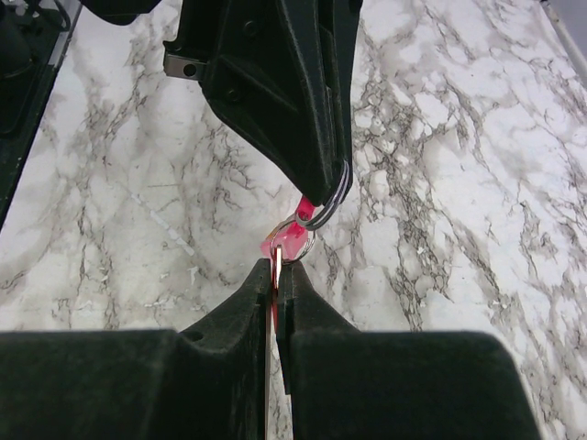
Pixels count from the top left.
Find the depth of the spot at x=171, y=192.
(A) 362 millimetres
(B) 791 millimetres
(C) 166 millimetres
(A)
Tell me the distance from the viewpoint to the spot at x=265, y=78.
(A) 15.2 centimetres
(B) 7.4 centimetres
(A)
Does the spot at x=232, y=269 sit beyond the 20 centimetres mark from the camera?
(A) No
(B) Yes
(B)
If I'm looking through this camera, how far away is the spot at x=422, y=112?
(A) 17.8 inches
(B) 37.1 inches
(A)
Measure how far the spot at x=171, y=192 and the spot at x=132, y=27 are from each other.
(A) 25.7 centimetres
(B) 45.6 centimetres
(A)
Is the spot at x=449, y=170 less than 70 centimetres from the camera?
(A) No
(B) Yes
(B)
